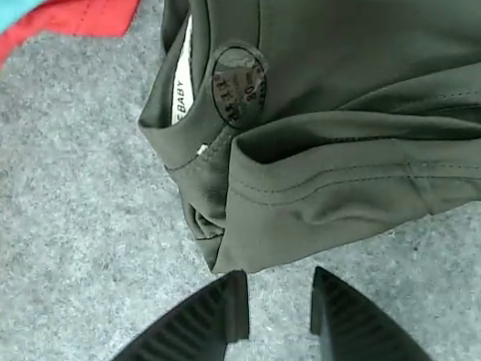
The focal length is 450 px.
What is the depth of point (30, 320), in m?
0.23
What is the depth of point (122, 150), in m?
0.20
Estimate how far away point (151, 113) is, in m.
0.17
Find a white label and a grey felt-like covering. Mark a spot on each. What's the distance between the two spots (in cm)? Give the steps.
White label: at (183, 91), depth ≈ 15.8 cm
Grey felt-like covering: at (78, 252), depth ≈ 21.9 cm
Gap across the image ≈ 8.9 cm
Depth gap = 21.9 - 15.8 = 6.1 cm
Straight-line distance = √(gap across the image² + depth gap²) = √(8.9² + 6.1²) = 10.8 cm
